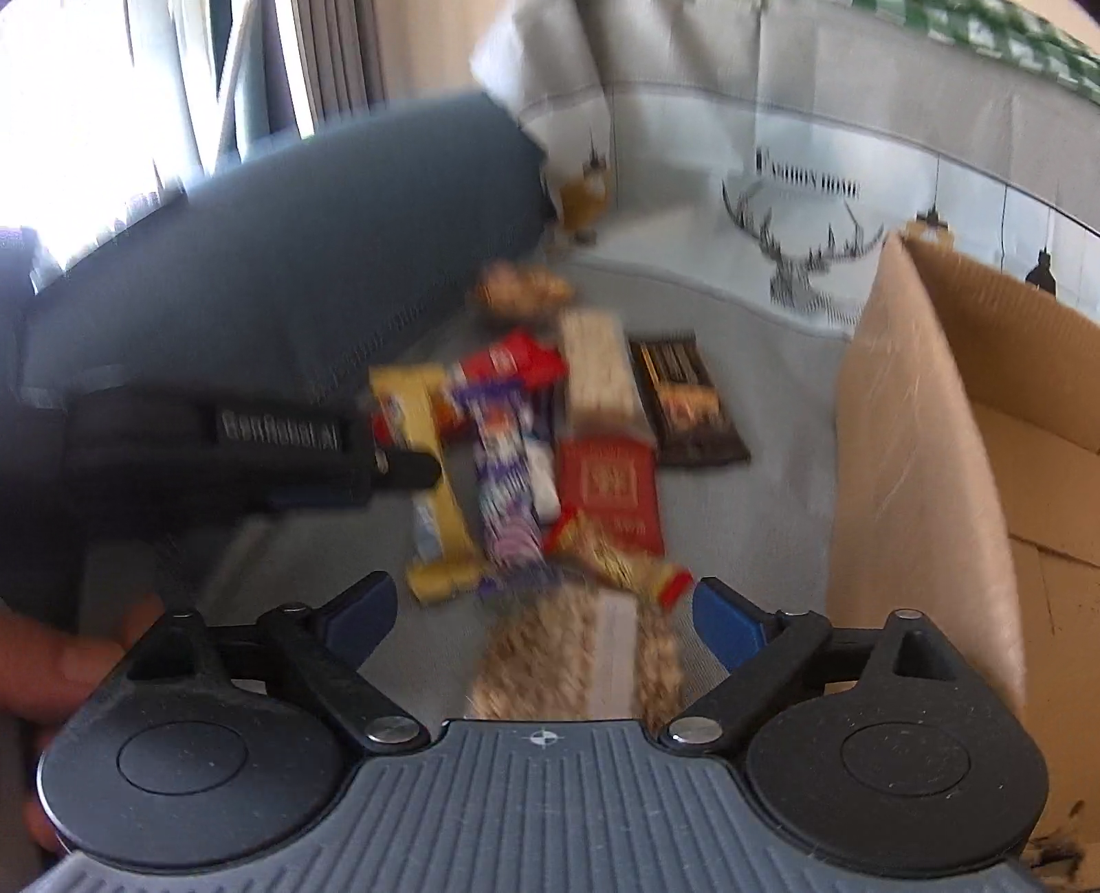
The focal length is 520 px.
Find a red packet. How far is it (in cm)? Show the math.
Pixel: (605, 475)
Edges: (562, 503), (655, 493)
Span in the image = sqrt((655 - 562)^2 + (503 - 493)^2) = 94 px
True span ≈ 4.9 cm
Depth = focal length * true span / span in the image = 520 * 4.9 / 94 = 27.1 cm
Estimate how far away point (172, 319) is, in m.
0.187
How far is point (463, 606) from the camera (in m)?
0.228
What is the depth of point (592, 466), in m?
0.277
